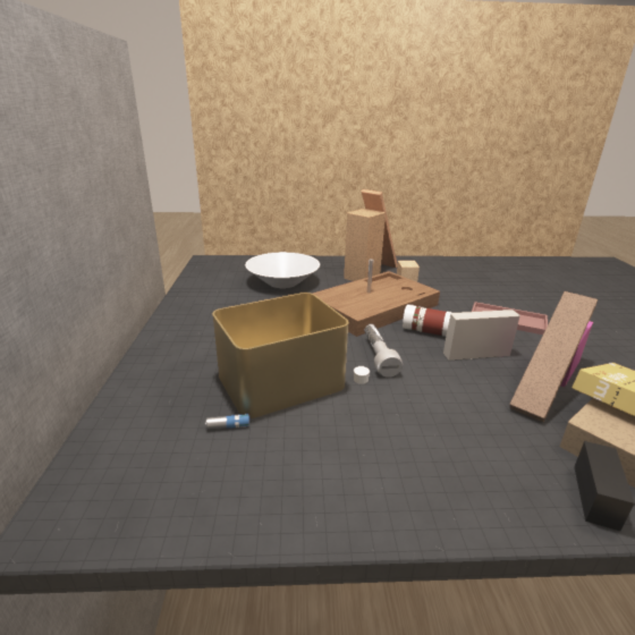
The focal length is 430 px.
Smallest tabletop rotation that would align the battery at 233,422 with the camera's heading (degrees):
81
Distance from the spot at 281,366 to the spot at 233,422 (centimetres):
8.8
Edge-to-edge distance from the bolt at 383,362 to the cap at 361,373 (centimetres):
1.2
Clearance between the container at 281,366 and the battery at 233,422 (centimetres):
0.5
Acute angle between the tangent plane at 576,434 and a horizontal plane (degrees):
90
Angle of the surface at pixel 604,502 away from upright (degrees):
0
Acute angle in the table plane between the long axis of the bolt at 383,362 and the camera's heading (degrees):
9
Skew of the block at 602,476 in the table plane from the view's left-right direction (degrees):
69
